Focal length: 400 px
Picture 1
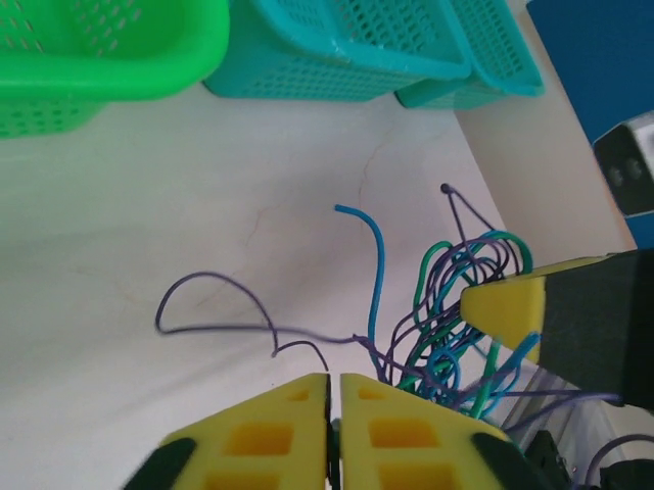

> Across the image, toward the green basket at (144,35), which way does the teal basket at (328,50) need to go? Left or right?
left
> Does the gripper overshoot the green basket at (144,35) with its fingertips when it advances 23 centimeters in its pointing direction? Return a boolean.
True
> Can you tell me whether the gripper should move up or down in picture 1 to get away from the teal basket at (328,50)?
down
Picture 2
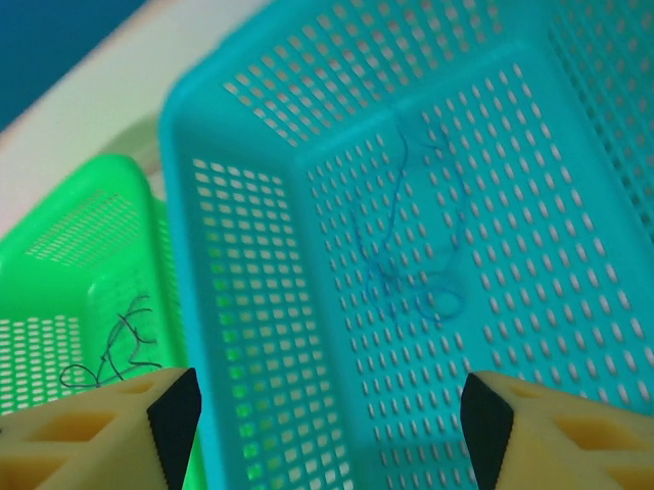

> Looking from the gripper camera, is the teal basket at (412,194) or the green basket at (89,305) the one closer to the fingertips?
teal basket
